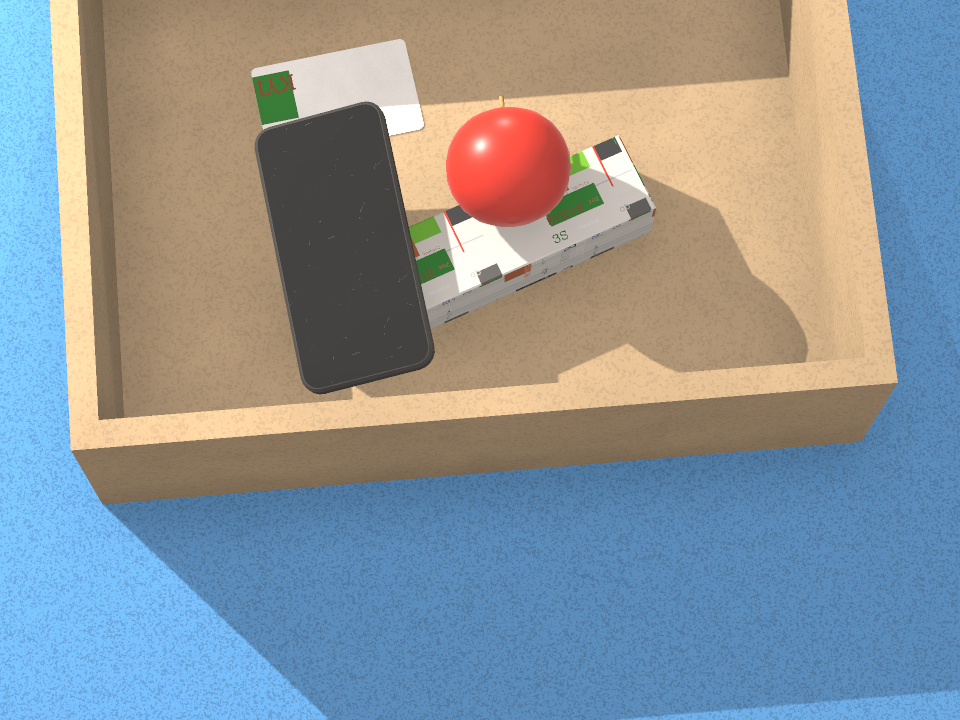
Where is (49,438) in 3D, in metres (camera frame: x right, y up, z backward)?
(-0.227, -0.041, -1.390)

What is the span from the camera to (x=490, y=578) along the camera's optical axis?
1.373m

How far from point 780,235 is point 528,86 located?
16.0cm

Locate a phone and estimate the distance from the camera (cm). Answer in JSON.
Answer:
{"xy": [344, 248], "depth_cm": 135.9}

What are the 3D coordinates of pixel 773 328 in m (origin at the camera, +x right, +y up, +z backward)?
(0.156, 0.017, -1.408)

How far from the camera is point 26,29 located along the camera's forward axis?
4.765 feet

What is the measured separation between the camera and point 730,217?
1.424m

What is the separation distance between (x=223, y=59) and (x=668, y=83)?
244 millimetres

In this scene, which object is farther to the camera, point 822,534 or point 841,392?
point 822,534

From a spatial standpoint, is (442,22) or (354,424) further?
(442,22)

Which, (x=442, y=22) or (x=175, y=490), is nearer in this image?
(x=175, y=490)

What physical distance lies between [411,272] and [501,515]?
138 millimetres

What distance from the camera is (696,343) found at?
4.610 feet

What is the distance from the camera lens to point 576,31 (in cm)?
145.2

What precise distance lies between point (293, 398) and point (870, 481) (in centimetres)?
30.7

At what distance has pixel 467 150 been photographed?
1329 mm

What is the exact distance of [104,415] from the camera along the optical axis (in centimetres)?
129.8

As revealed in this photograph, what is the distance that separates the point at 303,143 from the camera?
1375mm
